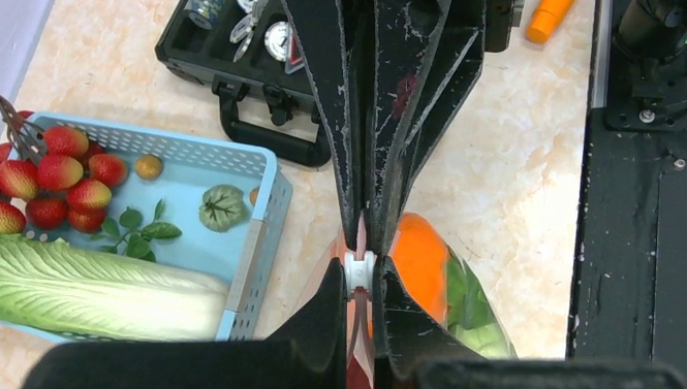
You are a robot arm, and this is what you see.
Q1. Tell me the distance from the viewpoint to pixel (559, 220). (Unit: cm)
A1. 41.0 cm, roughly.

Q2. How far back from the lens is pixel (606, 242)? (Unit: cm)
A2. It's about 39.2 cm away.

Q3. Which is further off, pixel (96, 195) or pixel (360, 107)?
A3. Pixel (96, 195) is further.

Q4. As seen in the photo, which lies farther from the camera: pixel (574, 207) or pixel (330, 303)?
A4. Pixel (574, 207) is farther.

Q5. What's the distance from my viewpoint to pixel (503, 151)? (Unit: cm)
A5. Looks like 44.1 cm.

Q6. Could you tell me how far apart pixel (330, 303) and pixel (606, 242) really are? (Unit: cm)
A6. It's about 38.1 cm.

